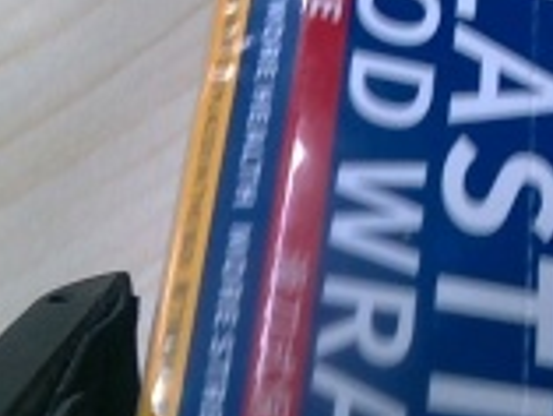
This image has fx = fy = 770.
- Need depth of the spot at (89,65) from the camera. Use inches. No need to be exact.
- 6 inches.
- What's the as-the-crow-flies distance from the spot at (89,65) to the spot at (29,297) (inches)? No need to be exact.
- 2 inches.
- Quick one: depth of the spot at (29,297) (inches)? No need to be exact.
- 5 inches.
- Along the viewing direction, how far away is the spot at (54,163) (inches)? No need to be exact.
- 6 inches.
- Along the viewing direction, how far away is the spot at (8,12) (inches)? No need to be exact.
- 6 inches.
- Check whether the distance from the camera to the spot at (82,61) is below 3 inches.
- Nope.
